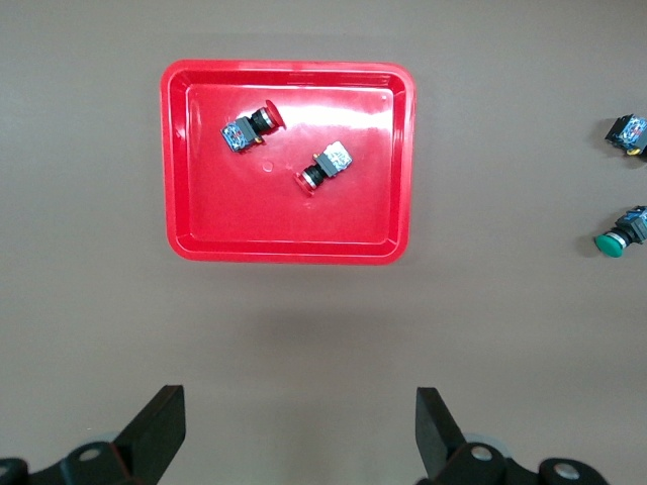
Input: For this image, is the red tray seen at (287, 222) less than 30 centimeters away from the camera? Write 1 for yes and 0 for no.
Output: 0
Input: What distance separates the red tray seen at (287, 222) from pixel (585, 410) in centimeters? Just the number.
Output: 54.7
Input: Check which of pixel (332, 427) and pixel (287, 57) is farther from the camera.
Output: pixel (332, 427)
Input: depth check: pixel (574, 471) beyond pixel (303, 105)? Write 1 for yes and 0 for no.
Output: 0
